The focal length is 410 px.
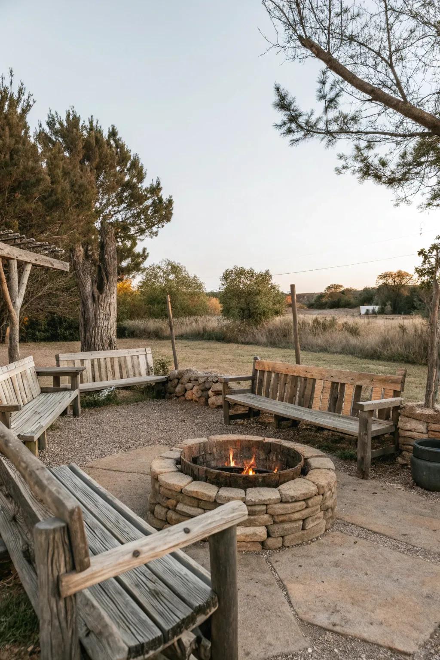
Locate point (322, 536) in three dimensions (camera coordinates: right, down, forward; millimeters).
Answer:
(727, 1468, 2922)

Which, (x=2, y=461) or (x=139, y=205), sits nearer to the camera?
(x=2, y=461)

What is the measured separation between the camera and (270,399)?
577cm

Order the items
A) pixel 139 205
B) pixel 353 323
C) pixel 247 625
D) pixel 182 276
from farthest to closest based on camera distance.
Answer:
pixel 182 276 > pixel 353 323 > pixel 139 205 > pixel 247 625

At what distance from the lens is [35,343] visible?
19.3 metres

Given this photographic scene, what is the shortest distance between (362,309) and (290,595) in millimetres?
22581

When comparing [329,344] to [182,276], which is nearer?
[329,344]

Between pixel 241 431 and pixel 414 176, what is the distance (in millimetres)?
4054

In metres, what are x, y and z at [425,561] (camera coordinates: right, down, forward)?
(1.30, 1.46, 2.60)

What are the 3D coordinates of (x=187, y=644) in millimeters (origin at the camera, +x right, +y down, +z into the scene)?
(-118, 1159, 1517)

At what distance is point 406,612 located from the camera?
6.98ft

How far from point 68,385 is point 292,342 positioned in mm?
9796

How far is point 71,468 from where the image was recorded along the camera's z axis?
2986mm

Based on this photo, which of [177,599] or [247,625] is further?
[247,625]

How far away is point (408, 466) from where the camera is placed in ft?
13.9

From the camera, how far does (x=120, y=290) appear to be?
83.5ft

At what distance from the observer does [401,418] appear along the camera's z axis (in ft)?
14.1

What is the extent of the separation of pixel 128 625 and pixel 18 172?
885 centimetres

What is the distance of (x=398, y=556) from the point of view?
2.65 metres

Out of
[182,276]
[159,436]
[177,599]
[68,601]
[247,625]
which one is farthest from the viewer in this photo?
[182,276]

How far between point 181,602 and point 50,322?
66.8 ft

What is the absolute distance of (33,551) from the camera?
1.76m

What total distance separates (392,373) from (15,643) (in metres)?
8.47
